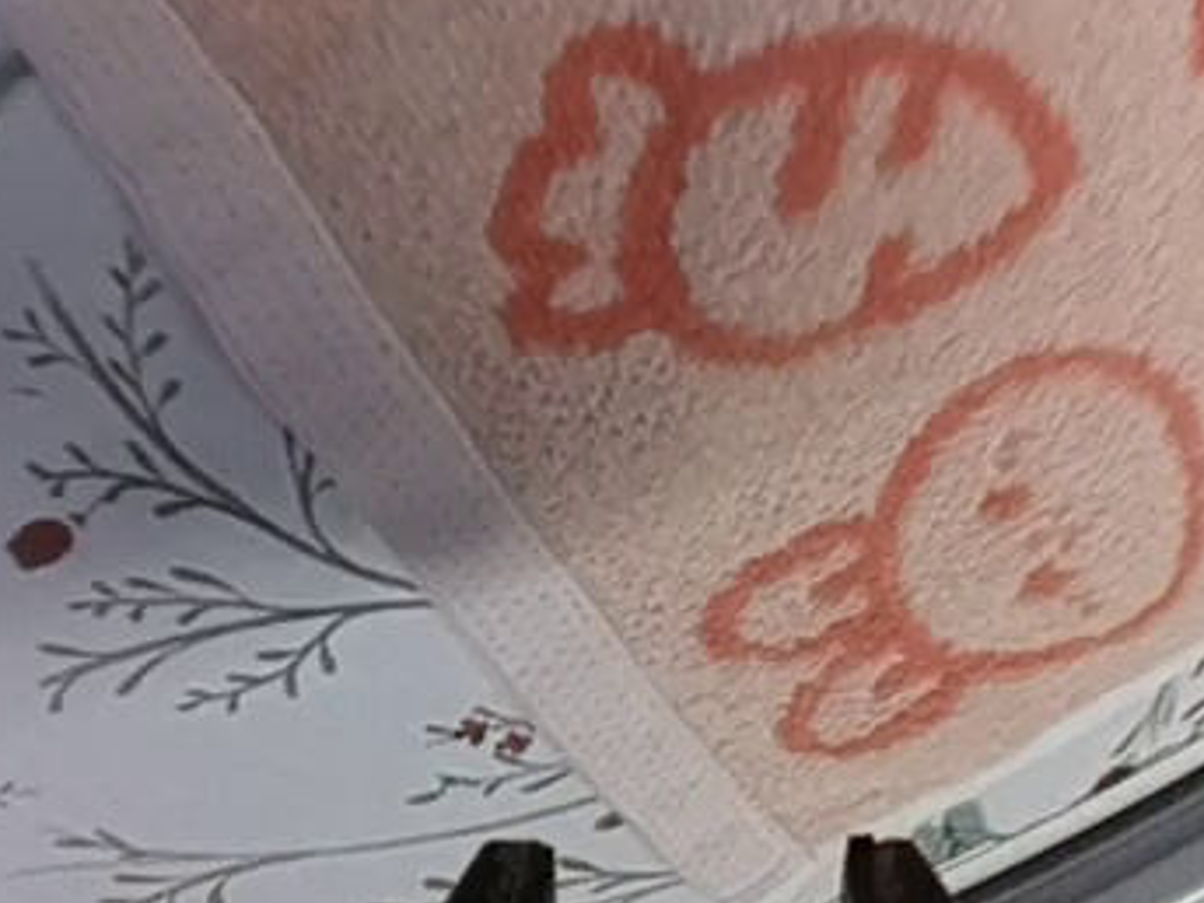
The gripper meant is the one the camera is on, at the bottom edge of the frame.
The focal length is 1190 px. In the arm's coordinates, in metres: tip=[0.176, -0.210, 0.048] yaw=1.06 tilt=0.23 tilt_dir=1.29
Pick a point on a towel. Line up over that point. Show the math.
Towel: pixel (890, 54)
Spot straight below the gripper: (613, 595)
Gap right in the image: about 0.029 m
Gap up in the image: about 0.060 m
Image right, in the arm's axes = (cos(yaw), sin(yaw)) = (cos(1.06), sin(1.06)) = (0.489, 0.872)
Image up, in the arm's axes = (-sin(yaw), cos(yaw)) = (-0.872, 0.489)
Move = gap right * image right + gap up * image up = 0.029 * (0.489, 0.872) + 0.060 * (-0.872, 0.489) = (-0.038, 0.055) m
Target = tip + move = (0.176, -0.210) + (-0.038, 0.055) = (0.138, -0.155) m
Distance to move = sqrt((-0.038)^2 + 0.055^2) = 0.067 m
Lined up before moving (within 0.02 m)? 0.067 >= 0.02, so no
